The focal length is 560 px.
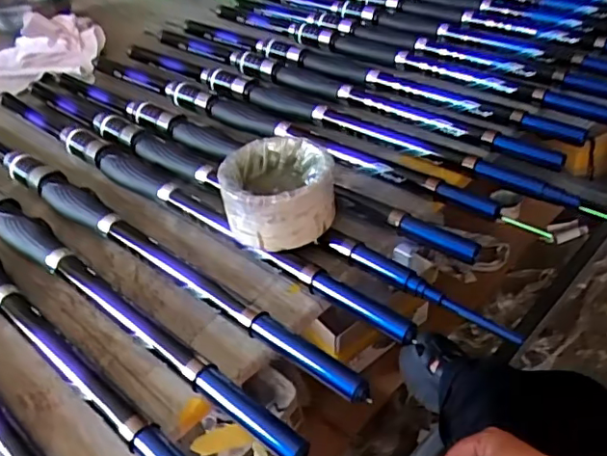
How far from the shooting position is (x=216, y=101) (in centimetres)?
60.5

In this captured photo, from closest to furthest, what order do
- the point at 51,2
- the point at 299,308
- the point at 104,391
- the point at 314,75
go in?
the point at 104,391
the point at 299,308
the point at 314,75
the point at 51,2

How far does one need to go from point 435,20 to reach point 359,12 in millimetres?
106

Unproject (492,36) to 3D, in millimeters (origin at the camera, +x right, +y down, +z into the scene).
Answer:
(233, -235, 689)

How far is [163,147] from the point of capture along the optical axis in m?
0.552

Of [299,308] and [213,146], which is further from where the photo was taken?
[213,146]

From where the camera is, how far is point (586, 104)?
532 mm

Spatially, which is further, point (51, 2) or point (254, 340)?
point (51, 2)

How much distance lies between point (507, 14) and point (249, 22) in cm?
35.1

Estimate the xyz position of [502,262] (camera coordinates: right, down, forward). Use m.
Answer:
(0.471, 0.082, 1.309)

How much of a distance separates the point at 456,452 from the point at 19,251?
416 mm

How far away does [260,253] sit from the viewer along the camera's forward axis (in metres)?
0.411

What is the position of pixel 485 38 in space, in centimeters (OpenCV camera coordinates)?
(22.1, -23.0, 68.0)

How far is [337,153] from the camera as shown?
50.7cm

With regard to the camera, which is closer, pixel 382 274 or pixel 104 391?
pixel 104 391

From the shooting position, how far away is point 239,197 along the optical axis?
0.386m

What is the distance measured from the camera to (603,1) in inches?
28.23

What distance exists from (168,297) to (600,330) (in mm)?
1208

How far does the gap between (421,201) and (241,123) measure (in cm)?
21.8

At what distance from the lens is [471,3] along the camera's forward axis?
751 mm

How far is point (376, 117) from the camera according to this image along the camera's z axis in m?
0.586

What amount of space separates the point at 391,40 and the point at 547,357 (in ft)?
2.830

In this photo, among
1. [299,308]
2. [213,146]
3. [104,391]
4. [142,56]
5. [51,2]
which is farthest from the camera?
[51,2]
